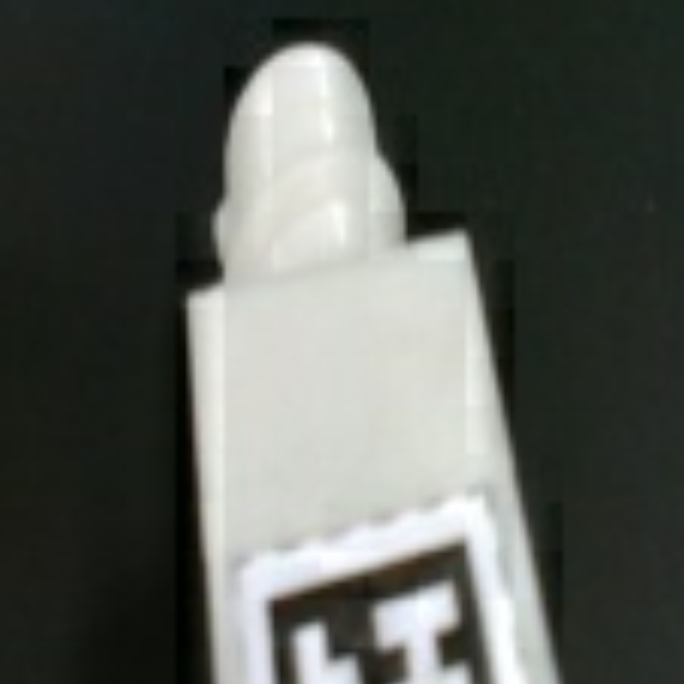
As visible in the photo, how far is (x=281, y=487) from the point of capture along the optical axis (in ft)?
0.289

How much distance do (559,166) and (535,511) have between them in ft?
0.124

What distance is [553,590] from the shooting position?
0.123m

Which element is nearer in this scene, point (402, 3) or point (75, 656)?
point (75, 656)

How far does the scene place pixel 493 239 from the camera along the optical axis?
146mm

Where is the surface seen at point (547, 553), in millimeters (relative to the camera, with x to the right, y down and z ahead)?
(27, 16, 126)

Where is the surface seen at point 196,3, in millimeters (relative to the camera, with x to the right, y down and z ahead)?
(-24, -32, 164)

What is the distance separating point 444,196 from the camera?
0.149 meters

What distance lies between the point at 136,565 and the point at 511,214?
0.064 m

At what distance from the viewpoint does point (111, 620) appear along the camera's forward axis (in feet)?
0.398

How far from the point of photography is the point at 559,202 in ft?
0.488

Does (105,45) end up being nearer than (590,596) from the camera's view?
No

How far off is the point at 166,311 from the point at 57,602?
0.029 m

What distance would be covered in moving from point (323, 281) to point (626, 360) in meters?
0.059

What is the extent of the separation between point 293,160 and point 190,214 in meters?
0.041

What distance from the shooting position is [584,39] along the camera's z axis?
162mm

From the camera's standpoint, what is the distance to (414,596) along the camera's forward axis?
8.5 centimetres

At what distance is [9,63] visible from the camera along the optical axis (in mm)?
157

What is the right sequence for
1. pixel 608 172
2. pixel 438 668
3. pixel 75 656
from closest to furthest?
1. pixel 438 668
2. pixel 75 656
3. pixel 608 172

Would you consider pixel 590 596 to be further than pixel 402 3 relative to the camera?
No

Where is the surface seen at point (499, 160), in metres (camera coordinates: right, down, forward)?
(0.025, -0.016, 0.152)

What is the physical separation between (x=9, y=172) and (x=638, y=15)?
10.5 centimetres

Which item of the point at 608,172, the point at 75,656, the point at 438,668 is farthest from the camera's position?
the point at 608,172
